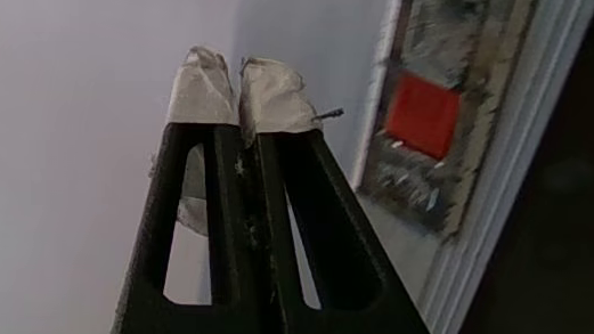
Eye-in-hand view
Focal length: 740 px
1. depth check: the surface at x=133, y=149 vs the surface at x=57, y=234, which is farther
the surface at x=57, y=234
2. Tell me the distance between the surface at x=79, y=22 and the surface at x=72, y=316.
My estimate is 0.346 m.
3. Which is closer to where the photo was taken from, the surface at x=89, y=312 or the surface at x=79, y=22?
The surface at x=79, y=22 is closer to the camera.
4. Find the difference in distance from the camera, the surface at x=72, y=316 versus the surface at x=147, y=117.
It's 0.204 m farther away.
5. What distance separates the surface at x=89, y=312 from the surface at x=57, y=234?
Close to 0.089 m.
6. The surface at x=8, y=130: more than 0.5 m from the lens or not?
yes
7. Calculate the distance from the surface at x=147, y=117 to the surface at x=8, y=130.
I'd say 0.201 m.
